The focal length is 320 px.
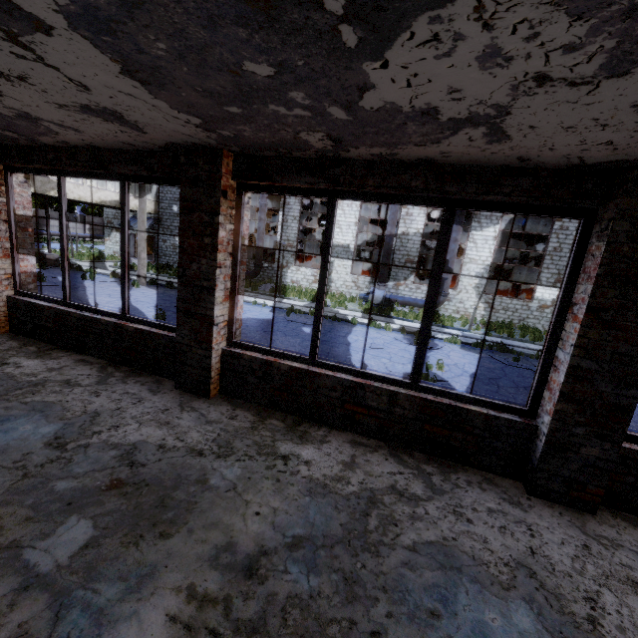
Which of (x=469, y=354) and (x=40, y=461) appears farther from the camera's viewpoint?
(x=469, y=354)

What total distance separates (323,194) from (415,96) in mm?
1878

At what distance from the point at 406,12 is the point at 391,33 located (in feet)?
0.46

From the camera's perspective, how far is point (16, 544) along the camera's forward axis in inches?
85.9

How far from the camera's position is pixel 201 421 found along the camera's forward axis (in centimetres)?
389

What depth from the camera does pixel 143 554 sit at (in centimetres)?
222

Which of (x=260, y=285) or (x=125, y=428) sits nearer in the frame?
(x=125, y=428)

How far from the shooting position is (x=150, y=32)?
5.47ft

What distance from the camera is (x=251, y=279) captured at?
26.0 m

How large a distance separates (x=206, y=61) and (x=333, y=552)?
11.2ft

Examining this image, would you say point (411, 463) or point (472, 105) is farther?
point (411, 463)

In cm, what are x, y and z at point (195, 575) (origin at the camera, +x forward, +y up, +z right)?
(213, -172, -82)

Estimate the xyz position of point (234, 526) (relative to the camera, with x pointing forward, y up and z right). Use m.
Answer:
(2.53, -1.65, -0.67)

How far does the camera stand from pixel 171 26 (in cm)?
159

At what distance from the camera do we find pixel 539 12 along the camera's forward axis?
122 cm

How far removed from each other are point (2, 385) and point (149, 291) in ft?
46.4

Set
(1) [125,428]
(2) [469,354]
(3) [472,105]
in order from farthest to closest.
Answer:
(2) [469,354] > (1) [125,428] > (3) [472,105]

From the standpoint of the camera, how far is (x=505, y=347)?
1367 cm

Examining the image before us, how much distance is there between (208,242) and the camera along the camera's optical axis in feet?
13.1

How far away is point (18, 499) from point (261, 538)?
6.40ft

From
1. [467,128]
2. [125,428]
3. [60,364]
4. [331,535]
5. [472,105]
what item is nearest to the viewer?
[472,105]

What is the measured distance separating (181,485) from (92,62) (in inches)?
129

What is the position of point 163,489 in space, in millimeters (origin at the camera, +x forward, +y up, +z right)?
(2795, -1498, -1358)
